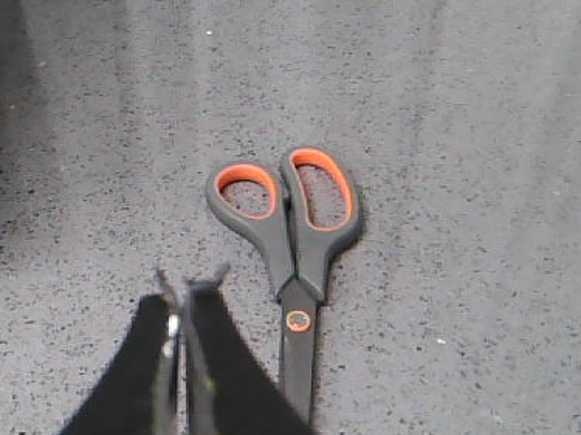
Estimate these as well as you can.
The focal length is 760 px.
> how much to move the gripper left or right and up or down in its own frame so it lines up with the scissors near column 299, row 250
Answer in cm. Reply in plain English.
The gripper should go 5.9 cm to the right and 10.2 cm down.
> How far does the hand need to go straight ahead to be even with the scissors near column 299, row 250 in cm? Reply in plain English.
About 21.6 cm along the axis.
